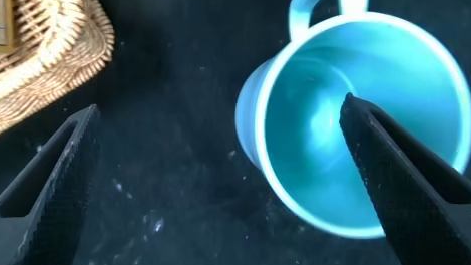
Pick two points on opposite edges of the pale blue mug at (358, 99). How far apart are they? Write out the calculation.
True span ≈ 8.0 cm
Endpoints: (270, 185), (428, 33)
Span in the image = √((428 − 270)² + (185 − 33)²) = 219 px
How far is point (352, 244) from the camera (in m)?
0.214
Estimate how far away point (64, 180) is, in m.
0.089
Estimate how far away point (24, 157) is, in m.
0.211
